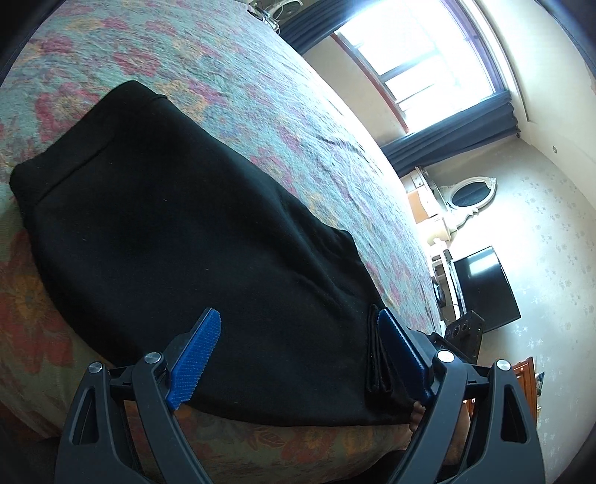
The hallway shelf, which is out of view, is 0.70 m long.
(1) Is it more than 3000 millimeters from the camera to the television at x=484, y=287? Return JSON.
Solution: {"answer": false}
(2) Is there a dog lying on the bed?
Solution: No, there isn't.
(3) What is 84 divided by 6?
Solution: 84 divided by 6 is 14.
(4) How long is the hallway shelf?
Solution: The hallway shelf is 0.70 m long.
(5) How much distance separates the camera from the spot at x=124, y=235, in millimeters? Return JSON.
Solution: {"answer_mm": 106}
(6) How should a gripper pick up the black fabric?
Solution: Pinch an edge gently and lift slowly.
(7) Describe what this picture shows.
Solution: A piece of black fabric lies on a bed with a floral cover, with gripper jaws in front and a bright window, a mirror and a television in the background.
